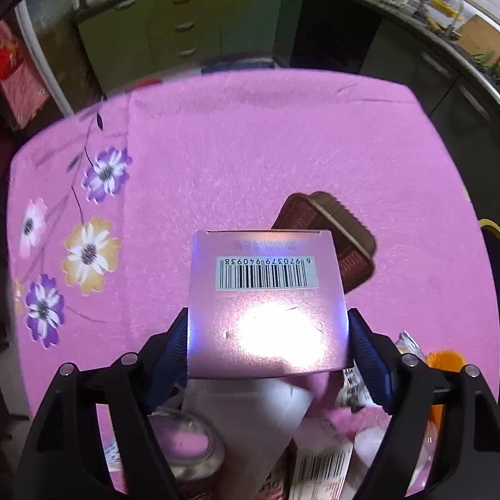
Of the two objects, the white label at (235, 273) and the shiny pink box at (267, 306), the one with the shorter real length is the white label.
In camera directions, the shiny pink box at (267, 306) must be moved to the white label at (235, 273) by 14 millimeters to the left, 14 millimeters up and 5 millimeters forward.
